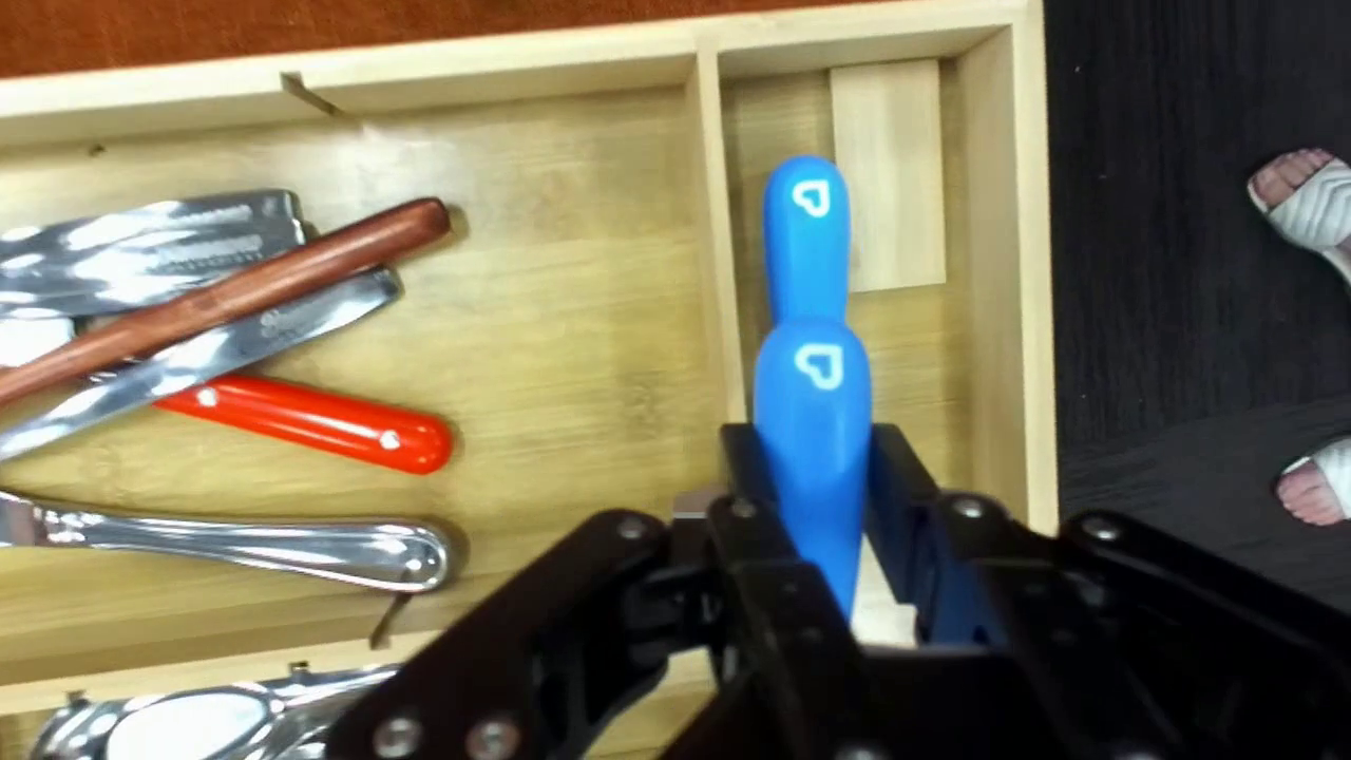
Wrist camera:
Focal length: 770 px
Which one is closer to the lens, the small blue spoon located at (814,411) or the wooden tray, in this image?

The small blue spoon is in front.

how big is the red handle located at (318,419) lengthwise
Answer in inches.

It's about 3.0 inches long.

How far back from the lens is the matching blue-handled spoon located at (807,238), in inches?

The matching blue-handled spoon located at (807,238) sits about 7.9 inches away.

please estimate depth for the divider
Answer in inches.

Around 8.1 inches.

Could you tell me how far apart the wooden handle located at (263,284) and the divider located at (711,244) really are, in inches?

4.9 inches

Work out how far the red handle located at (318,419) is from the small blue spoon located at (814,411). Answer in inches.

They're about 5.9 inches apart.

